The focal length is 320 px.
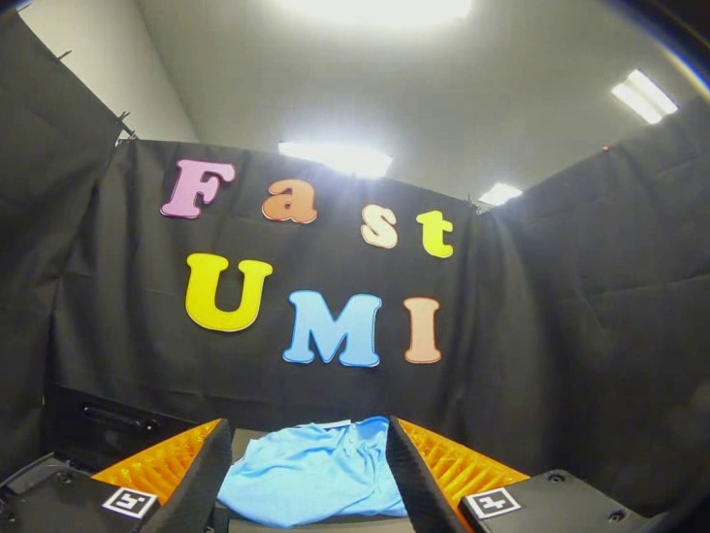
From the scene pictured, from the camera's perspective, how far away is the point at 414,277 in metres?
1.287

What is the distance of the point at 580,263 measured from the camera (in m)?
0.916

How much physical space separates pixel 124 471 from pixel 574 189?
1.418 m

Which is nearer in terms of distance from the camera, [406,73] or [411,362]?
[411,362]

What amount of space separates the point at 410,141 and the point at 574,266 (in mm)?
2337

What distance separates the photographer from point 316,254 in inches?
48.69

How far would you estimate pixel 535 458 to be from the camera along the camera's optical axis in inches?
28.60

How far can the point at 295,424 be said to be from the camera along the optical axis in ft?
3.141

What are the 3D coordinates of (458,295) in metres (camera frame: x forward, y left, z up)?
(1.295, -0.440, -0.132)

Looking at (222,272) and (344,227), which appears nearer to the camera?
(222,272)

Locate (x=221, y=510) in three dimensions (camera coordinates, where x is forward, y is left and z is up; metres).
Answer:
(0.225, 0.139, -0.306)

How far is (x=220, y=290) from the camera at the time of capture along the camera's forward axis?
109.0cm

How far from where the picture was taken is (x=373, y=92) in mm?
2221

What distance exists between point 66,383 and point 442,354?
1.406 metres

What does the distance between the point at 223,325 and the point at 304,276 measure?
368 mm

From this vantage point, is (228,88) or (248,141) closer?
(228,88)

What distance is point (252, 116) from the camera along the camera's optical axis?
2.535 metres

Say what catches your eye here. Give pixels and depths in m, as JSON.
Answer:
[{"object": "light blue garment", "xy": [313, 474], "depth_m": 0.323}]
